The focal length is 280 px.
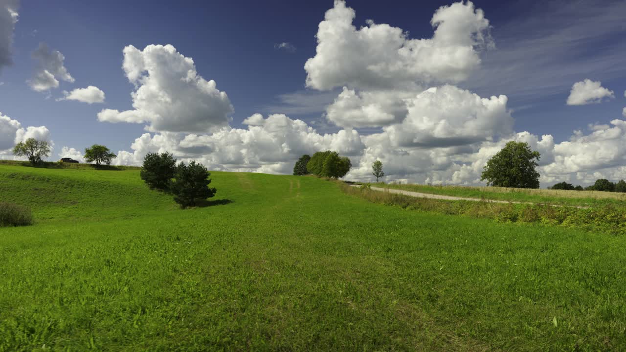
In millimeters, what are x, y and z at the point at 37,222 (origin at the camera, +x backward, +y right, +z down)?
(-29078, -28379, 4759)

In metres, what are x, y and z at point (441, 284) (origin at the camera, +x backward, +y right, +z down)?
(-7.82, 3.57, 3.01)

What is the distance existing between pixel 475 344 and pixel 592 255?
852 centimetres

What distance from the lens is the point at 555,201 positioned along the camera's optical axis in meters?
28.9

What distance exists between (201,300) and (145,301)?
1.36m

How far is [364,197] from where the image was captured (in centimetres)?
3675

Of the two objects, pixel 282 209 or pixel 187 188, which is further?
pixel 187 188

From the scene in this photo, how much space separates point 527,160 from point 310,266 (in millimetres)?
67387

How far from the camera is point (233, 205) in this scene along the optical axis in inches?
1603

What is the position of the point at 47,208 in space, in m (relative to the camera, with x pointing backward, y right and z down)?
(-37.09, -34.92, 4.27)

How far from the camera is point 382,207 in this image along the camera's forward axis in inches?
1059

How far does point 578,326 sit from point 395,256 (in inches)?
204

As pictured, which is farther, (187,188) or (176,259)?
(187,188)

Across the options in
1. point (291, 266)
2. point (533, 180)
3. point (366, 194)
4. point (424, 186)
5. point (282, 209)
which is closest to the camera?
point (291, 266)

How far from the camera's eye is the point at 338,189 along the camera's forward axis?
5781 cm

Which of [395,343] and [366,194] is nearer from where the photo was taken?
[395,343]

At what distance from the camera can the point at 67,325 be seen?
225 inches

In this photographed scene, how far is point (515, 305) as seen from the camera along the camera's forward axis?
6742mm

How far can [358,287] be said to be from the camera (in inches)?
297

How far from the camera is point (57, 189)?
4378cm

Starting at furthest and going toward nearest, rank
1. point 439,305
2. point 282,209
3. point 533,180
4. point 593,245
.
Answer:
1. point 533,180
2. point 282,209
3. point 593,245
4. point 439,305

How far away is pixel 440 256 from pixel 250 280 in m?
6.87

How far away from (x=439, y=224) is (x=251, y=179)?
6173 centimetres
